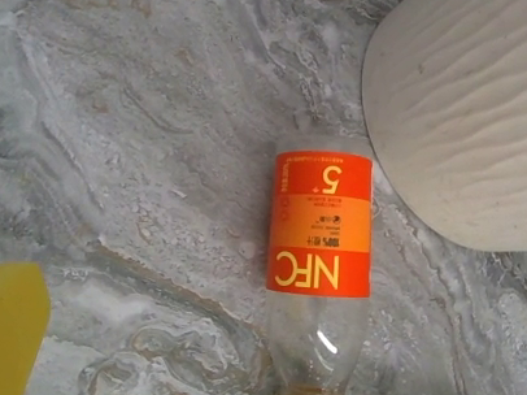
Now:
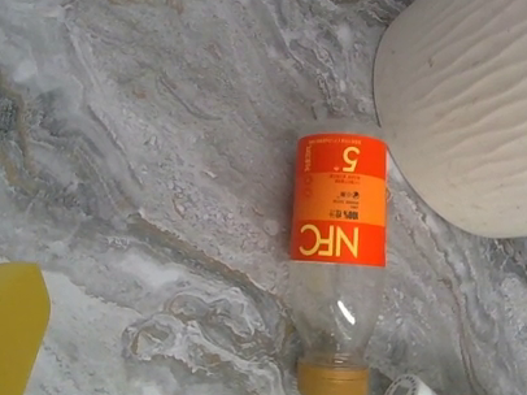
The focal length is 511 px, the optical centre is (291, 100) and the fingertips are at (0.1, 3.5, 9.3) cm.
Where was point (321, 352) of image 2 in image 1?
[299, 388]
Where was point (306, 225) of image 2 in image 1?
[283, 252]
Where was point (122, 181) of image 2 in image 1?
[80, 205]
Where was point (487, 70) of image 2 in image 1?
[482, 81]
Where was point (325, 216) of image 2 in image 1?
[302, 243]
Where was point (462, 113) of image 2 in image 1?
[455, 126]
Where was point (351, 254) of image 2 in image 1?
[330, 285]
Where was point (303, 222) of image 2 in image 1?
[279, 249]
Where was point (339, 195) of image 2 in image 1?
[318, 220]
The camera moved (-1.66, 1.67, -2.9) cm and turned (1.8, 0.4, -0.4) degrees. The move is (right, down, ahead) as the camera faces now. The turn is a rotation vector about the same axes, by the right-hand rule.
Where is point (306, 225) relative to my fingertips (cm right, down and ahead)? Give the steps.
Same point in image 1: (283, 252)
Lens distortion: small
With the camera's turn undone = (283, 252) rotated by (-1.8, -0.4, 0.4) degrees = (278, 270)
Shift in y = 270 − 225 = 45 px
Pixels from centre = 270 − 100 = 170 px
Depth = (focal length × move down − pixels from centre × move ahead) / shift = (511 × 1.67 − 170 × (-2.9)) / 45 = (853.37 − (-493)) / 45 = 1346.37 / 45 = 29.9 cm
Right of the camera = (x − centre x) × depth / focal length = (306 − 291) × 29.9 / 511 = 0.9 cm
Down from the camera = (y − centre y) × depth / focal length = (225 − 100) × 29.9 / 511 = 7.3 cm
Offset = (right, down, depth) − fingertips = (0.9, 7.3, 29.9) − (0.1, 3.5, 9.3) = (0.8, 3.8, 20.6) cm
Between the fingers? no
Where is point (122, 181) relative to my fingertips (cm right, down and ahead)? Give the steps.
Same point in image 1: (80, 205)
Lens distortion: small
With the camera's turn undone = (80, 205) rotated by (-1.8, -0.4, 0.4) degrees = (74, 221)
Shift in x = 74 − 122 = -48 px
Pixels from centre = 74 − 291 = -217 px
Depth = (focal length × move right − pixels from centre × move ahead) / shift = (511 × (-1.66) − (-217) × (-2.9)) / (-48) = (-848.26 − 629.3) / (-48) = -1477.56 / (-48) = 30.8 cm
Right of the camera = (x − centre x) × depth / focal length = (122 − 291) × 30.8 / 511 = -10.2 cm
Down from the camera = (y − centre y) × depth / focal length = (181 − 100) × 30.8 / 511 = 4.9 cm
Offset = (right, down, depth) − fingertips = (-10.2, 4.9, 30.8) − (0.1, 3.5, 9.3) = (-10.3, 1.4, 21.5) cm
Between the fingers? no
